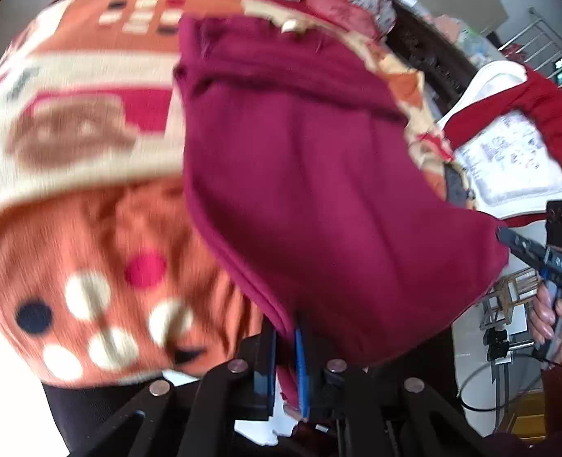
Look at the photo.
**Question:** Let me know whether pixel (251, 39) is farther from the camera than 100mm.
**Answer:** Yes

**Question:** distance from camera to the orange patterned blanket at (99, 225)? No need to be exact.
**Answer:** Roughly 141mm

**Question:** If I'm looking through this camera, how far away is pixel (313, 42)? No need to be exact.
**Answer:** Roughly 359mm

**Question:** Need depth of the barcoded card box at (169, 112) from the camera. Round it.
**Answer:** I can't spot any barcoded card box.

